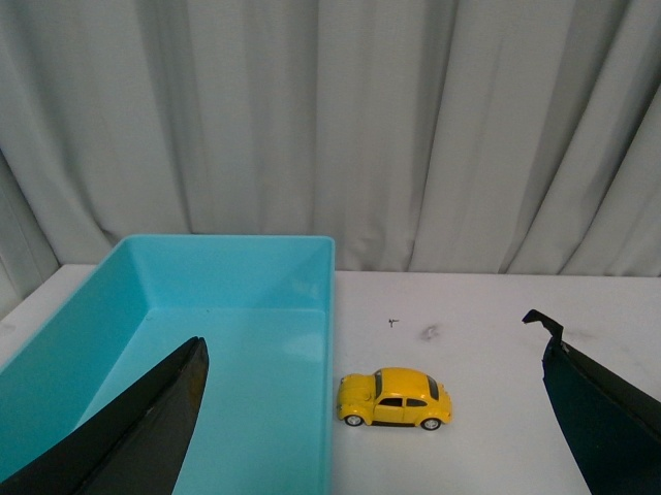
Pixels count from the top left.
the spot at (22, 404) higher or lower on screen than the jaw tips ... Lower.
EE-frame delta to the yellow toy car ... Right: 4.9 centimetres; down: 22.0 centimetres; forward: 17.3 centimetres.
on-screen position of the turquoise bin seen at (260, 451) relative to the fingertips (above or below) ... Below.
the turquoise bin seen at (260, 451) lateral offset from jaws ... Left: 6.9 centimetres.
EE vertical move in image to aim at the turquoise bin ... Down.
